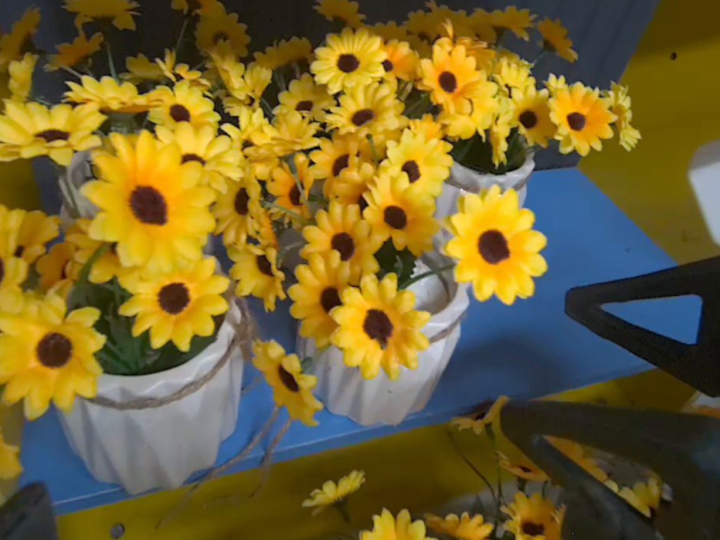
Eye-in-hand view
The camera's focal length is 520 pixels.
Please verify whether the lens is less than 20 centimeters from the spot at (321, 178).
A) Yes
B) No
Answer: B
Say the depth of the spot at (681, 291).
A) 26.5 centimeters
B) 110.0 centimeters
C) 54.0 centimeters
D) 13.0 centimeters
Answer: A
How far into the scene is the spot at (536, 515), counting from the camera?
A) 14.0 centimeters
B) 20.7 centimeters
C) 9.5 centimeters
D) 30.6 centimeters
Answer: D
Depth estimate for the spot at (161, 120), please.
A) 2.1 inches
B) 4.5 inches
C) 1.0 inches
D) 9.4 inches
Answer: D
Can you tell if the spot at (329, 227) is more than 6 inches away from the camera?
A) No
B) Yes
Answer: B
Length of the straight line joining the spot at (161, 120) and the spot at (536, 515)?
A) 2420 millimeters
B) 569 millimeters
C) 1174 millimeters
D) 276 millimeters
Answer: D
